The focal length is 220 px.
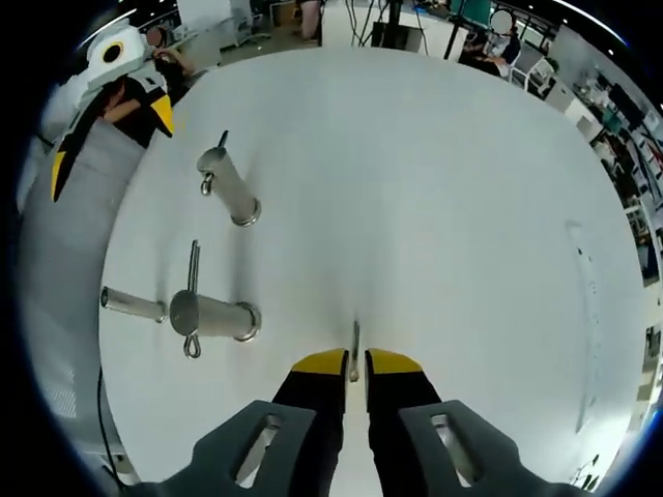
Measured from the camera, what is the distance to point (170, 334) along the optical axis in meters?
0.121

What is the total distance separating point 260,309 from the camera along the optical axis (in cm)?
13.2

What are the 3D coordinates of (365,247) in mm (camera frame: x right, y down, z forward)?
(14, -4, 149)

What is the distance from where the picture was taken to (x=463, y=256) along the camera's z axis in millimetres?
149

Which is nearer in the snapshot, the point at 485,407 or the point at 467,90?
the point at 485,407

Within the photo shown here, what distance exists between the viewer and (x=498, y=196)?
0.563 ft

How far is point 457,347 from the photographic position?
126mm

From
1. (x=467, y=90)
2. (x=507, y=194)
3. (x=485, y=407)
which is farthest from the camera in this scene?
(x=467, y=90)

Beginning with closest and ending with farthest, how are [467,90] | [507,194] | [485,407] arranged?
[485,407] < [507,194] < [467,90]

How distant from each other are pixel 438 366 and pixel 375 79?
34.5 cm

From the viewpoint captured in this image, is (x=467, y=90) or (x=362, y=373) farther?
(x=467, y=90)

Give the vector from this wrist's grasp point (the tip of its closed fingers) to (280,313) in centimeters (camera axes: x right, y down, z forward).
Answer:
(-4.5, -2.4, 0.7)

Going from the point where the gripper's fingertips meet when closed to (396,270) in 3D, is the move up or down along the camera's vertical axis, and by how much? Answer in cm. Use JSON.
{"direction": "up", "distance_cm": 5.1}

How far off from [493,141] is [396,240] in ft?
0.682

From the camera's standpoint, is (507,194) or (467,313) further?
(507,194)

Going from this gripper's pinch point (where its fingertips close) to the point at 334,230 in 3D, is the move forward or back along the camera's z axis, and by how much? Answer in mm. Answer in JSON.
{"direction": "forward", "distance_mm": 28}

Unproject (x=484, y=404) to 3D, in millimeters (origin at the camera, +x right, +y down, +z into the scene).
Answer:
(102, 110, 109)

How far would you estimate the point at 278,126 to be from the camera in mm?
195

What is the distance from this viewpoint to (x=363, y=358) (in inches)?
4.85

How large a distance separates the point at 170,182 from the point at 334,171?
0.579 ft

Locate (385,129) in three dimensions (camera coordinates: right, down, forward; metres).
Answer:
(0.041, -0.125, 0.194)

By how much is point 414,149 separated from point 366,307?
151 mm

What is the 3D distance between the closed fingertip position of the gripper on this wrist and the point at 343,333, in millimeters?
14

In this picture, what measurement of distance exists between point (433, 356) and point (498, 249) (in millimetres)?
104

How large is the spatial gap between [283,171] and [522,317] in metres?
0.235

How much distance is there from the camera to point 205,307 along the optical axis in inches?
3.03

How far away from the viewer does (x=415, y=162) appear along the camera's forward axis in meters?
0.179
